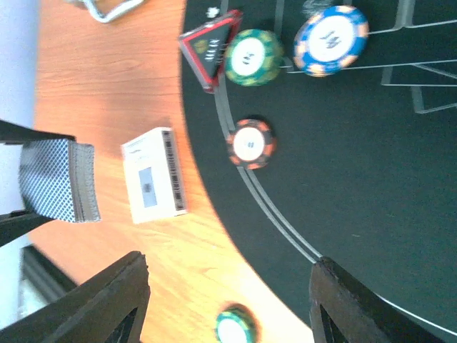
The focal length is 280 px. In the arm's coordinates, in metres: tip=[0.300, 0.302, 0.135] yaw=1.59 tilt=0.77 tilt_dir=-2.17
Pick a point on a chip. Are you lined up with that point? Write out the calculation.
Chip: pixel (330, 41)
Where the gripper would land if lowered straight down: (231, 270)
Offset right in the image ≈ -0.005 m (measured parallel to the ground, though from here the point appears right of the landing spot)
Offset up in the image ≈ 0.113 m
Image right, in the arm's axes = (cos(yaw), sin(yaw)) = (cos(1.59), sin(1.59)) = (-0.019, 1.000)
Image up, in the arm's axes = (-sin(yaw), cos(yaw)) = (-1.000, -0.019)
Move = offset right × image right + offset up × image up = -0.005 × (-0.019, 1.000) + 0.113 × (-1.000, -0.019) = (-0.113, -0.007) m
Target = tip + move = (0.300, 0.302) + (-0.113, -0.007) = (0.187, 0.295) m
Length of the move = √((-0.113)² + (-0.007)²) = 0.113 m
Lined up (within 0.02 m)? 0.113 ≥ 0.02, so no
